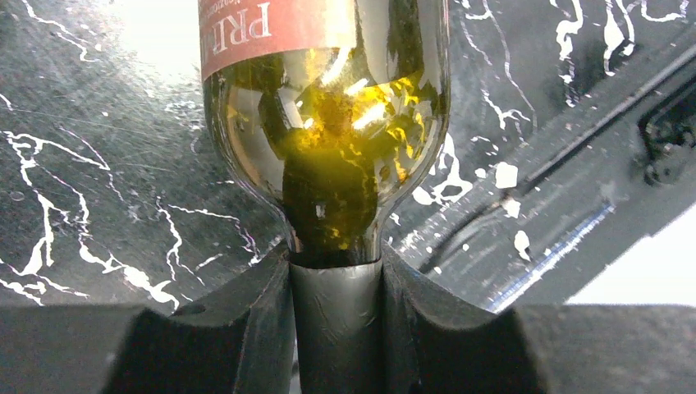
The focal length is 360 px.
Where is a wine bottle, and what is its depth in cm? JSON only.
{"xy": [325, 73], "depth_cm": 8.1}
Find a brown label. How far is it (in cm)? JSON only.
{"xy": [249, 28], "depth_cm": 8.1}
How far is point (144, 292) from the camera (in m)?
0.197
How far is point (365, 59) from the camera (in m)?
0.083
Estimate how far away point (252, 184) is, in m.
0.097
